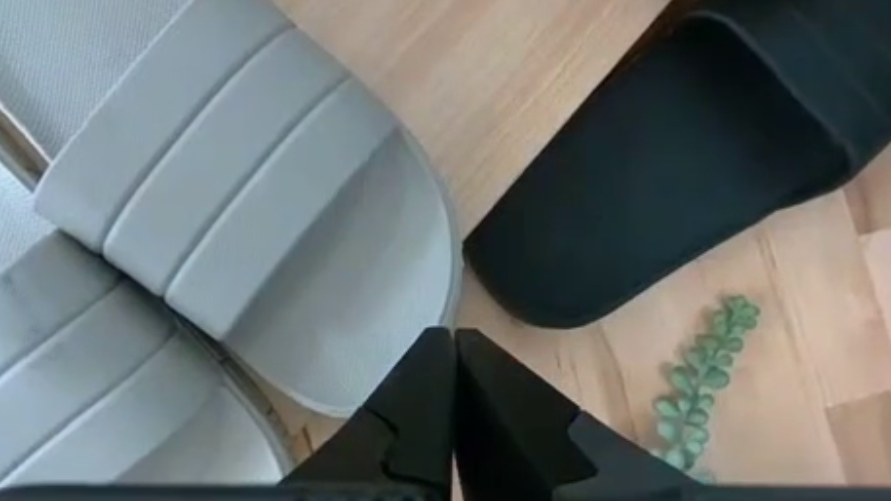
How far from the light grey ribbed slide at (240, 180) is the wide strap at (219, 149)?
1.1 cm.
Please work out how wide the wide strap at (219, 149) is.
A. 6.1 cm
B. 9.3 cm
B. 9.3 cm
